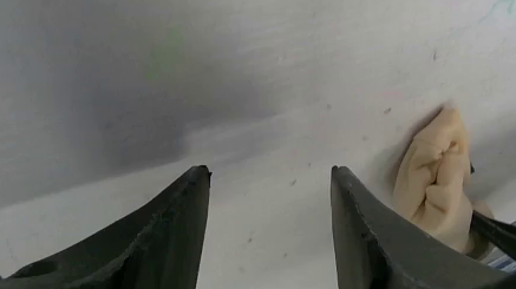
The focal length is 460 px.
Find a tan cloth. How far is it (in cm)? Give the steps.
Position in the image: (435, 169)
Edge pixels: (396, 184), (468, 179)
Apparent size = √((468 − 396)² + (184 − 179)²) = 72 px
Actual size ≈ 3.3 cm
Distance from the camera = focal length × actual size ÷ apparent size = 460 × 3.3 ÷ 72 = 21.1 cm
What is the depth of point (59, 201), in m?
0.142
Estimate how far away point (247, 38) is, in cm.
13.8
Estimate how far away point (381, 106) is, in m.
0.191
